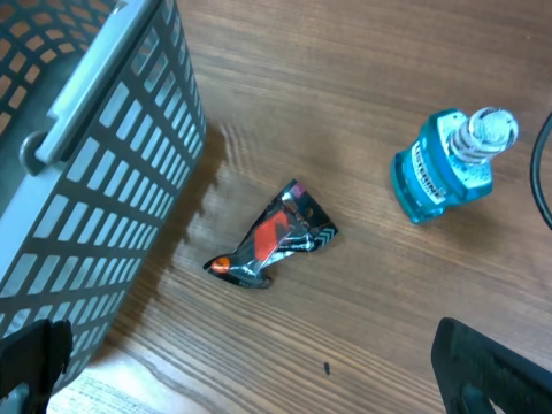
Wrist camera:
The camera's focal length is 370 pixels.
If the black-red packet seen at 294,229 and the blue bottle seen at 443,168 traded places in a tray, with the black-red packet seen at 294,229 moving to where the blue bottle seen at 443,168 is, which way in the image would the black-red packet seen at 294,229 move, right or left? Answer in JSON.
Answer: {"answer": "right"}
Suppose something hits the black-red packet seen at 294,229 on the side opposite the blue bottle seen at 443,168. Does the black-red packet seen at 294,229 move right or left in the image? Answer in JSON.
Answer: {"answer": "right"}
